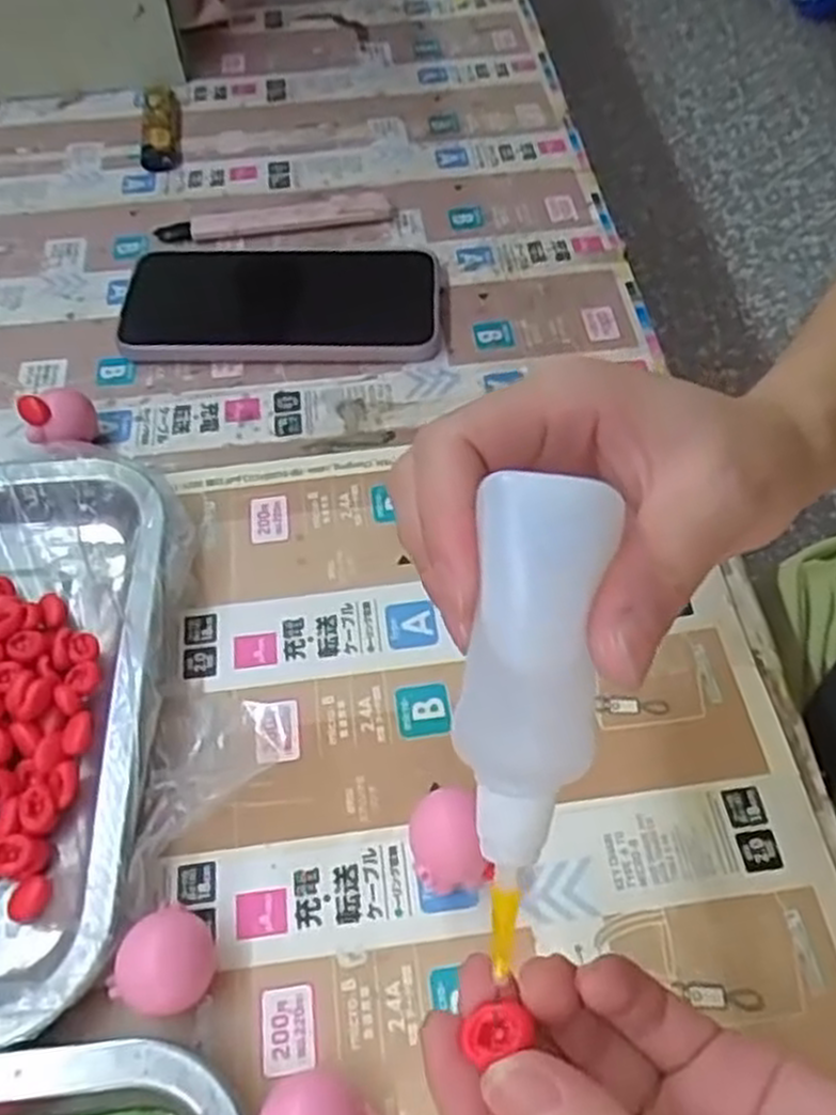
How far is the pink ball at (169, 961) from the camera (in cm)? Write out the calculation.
Opposite edges: (163, 906), (163, 1018)
True size across the line of sight: about 3.5 cm
Size in the image = 1018 - 906 = 112 px
Focal length: about 840 px
Distance from the camera = focal length * true size / size in the image = 840 * 3.5 / 112 = 26.2 cm
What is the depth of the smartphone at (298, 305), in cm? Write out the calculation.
Opposite edges: (121, 305), (441, 305)
True size across the line of sight: about 16.4 cm
Size in the image = 441 - 121 = 320 px
Distance from the camera = focal length * true size / size in the image = 840 * 16.4 / 320 = 43.0 cm
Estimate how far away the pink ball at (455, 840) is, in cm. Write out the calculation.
Opposite edges: (436, 787), (458, 891)
True size across the line of sight: about 3.5 cm
Size in the image = sqrt((458 - 436)^2 + (891 - 787)^2) = 106 px
Distance from the camera = focal length * true size / size in the image = 840 * 3.5 / 106 = 27.7 cm
